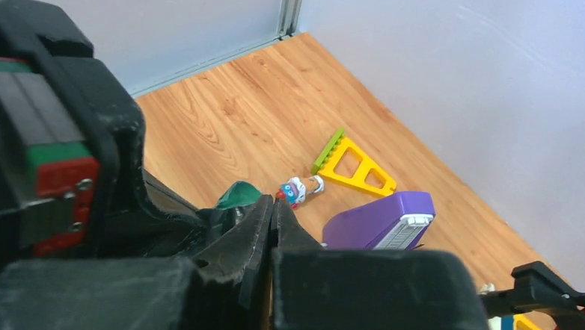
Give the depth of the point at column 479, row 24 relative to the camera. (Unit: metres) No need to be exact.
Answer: 0.45 metres
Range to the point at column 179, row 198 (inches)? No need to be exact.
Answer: 6 inches
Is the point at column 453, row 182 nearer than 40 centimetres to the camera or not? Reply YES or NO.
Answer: NO
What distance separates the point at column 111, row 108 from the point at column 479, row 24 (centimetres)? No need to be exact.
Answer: 53 centimetres
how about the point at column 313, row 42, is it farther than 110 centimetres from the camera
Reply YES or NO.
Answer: NO
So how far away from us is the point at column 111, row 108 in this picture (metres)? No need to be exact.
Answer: 0.06 metres
